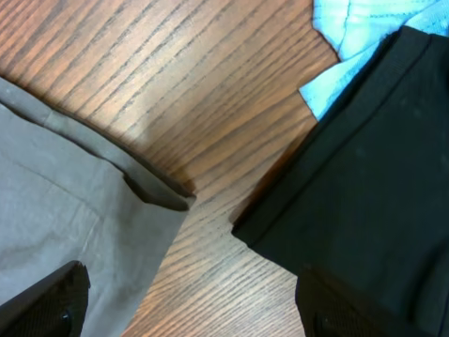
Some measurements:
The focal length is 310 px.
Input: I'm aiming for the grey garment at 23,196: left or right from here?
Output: Looks like left.
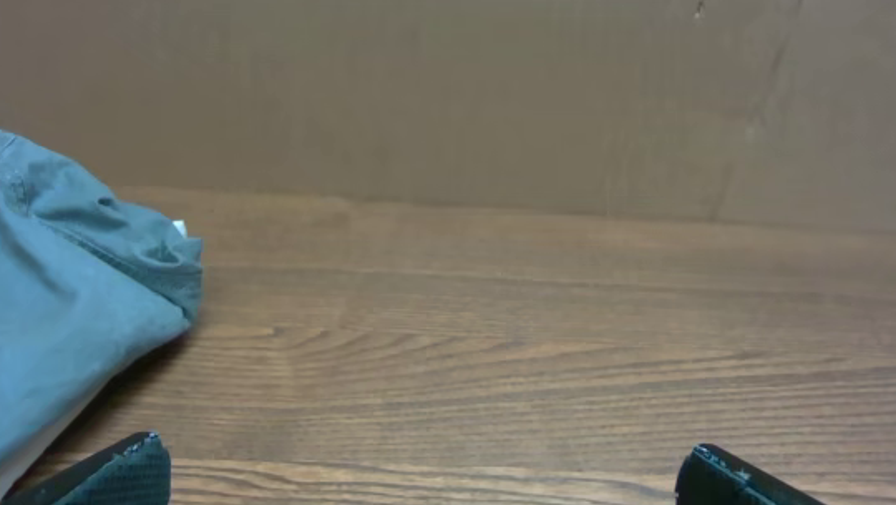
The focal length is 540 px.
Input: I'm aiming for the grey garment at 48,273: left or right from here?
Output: Looks like left.
